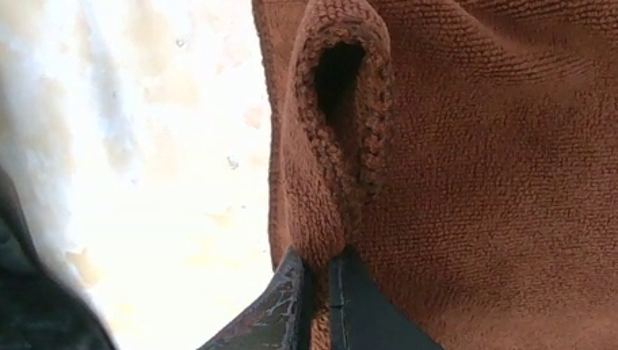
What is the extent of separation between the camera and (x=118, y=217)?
36.5cm

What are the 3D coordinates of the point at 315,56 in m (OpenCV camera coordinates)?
(0.002, -0.025, 0.125)

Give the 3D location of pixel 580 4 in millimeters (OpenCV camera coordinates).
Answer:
(83, -52, 173)

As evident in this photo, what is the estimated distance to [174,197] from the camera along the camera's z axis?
32.9 centimetres

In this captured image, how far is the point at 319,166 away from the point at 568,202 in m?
0.111

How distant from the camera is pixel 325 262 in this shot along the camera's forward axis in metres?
0.127

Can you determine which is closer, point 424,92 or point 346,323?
point 346,323

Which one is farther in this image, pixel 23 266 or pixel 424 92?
pixel 23 266

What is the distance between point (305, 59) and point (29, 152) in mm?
324

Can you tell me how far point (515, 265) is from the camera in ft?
0.693

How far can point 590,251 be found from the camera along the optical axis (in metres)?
0.199

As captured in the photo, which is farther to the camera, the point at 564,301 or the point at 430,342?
the point at 564,301

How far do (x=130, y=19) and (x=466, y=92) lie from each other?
179 millimetres

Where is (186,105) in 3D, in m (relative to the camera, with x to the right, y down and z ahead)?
(-0.060, -0.035, 0.295)

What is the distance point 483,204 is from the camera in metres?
0.206

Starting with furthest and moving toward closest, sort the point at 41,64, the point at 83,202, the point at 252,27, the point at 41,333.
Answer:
the point at 41,333
the point at 83,202
the point at 41,64
the point at 252,27

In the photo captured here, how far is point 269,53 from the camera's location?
244 mm

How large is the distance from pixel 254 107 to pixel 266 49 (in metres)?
0.036

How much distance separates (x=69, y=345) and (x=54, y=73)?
19.2 centimetres

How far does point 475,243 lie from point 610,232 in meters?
0.046

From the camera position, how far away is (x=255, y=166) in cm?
28.5

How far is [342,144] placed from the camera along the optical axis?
133 millimetres

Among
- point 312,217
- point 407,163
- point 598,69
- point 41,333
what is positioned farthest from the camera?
point 41,333
